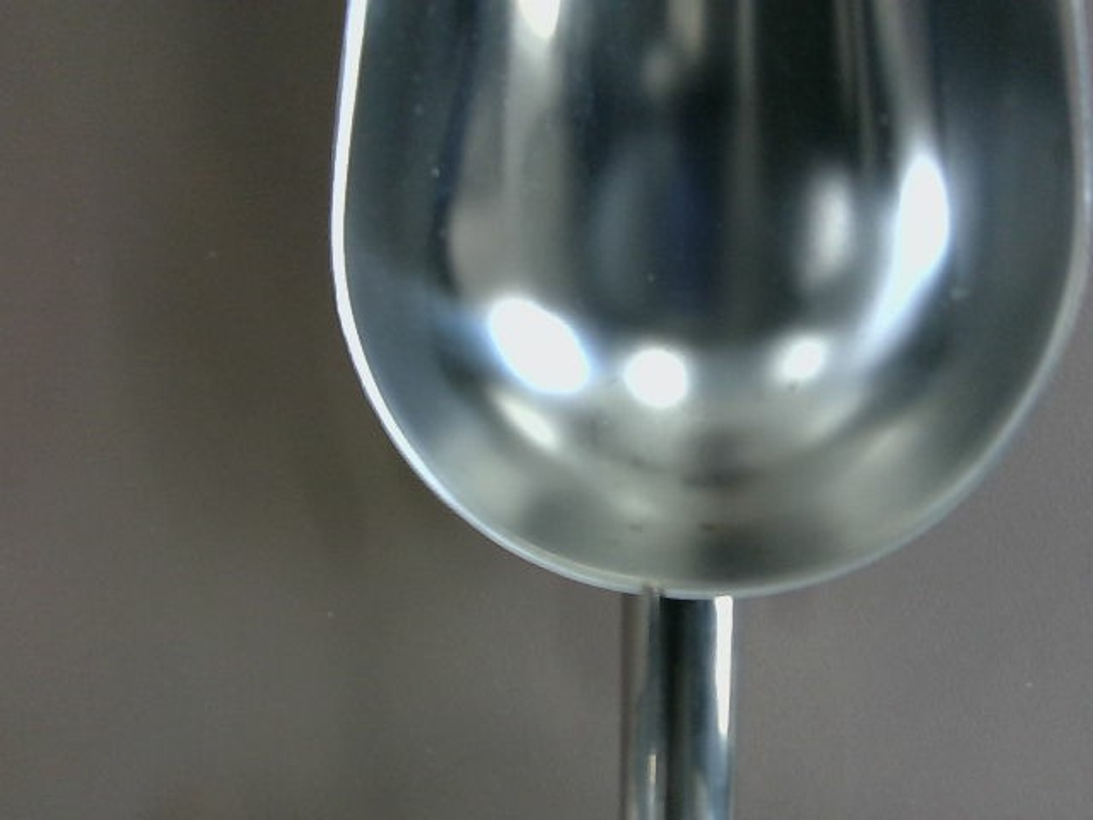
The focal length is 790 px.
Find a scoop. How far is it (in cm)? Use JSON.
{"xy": [707, 281], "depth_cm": 13.2}
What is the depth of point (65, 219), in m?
0.155
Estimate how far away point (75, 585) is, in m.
0.184
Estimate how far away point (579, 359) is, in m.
0.131
